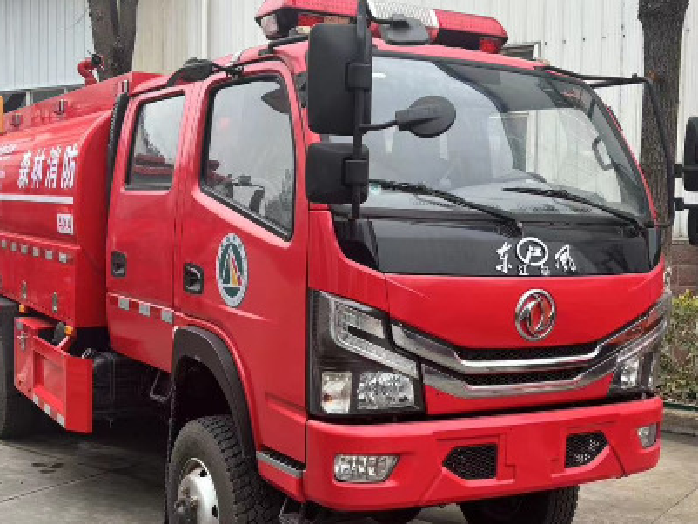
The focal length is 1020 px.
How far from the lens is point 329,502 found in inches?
142

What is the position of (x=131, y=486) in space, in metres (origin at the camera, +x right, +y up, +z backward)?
(-1.33, -1.37, -6.19)

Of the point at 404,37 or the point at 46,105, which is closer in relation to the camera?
the point at 404,37

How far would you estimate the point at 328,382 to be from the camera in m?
3.64

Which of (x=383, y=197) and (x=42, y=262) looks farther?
(x=42, y=262)

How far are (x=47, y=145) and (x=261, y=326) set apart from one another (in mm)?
2993

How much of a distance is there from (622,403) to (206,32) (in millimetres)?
10836

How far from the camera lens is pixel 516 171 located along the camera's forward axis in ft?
13.7

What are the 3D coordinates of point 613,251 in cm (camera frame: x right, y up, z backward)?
(107, 4, -414)

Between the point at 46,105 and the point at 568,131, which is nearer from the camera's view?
the point at 568,131

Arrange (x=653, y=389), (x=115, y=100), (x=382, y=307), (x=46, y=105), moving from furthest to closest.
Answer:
1. (x=46, y=105)
2. (x=115, y=100)
3. (x=653, y=389)
4. (x=382, y=307)

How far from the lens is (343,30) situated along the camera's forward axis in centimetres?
352

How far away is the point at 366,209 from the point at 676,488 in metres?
3.57

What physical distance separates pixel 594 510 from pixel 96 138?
139 inches

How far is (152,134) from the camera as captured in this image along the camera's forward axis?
5262 millimetres

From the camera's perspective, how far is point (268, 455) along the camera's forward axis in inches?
155

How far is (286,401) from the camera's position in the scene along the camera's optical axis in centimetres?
382

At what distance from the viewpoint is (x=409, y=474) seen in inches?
142

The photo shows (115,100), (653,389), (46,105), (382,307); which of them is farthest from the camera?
(46,105)

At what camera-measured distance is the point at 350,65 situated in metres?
3.52

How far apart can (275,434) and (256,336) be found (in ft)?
1.30

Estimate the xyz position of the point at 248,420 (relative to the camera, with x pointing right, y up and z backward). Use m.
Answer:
(-0.40, -0.63, -4.07)

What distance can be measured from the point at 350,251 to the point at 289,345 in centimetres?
45
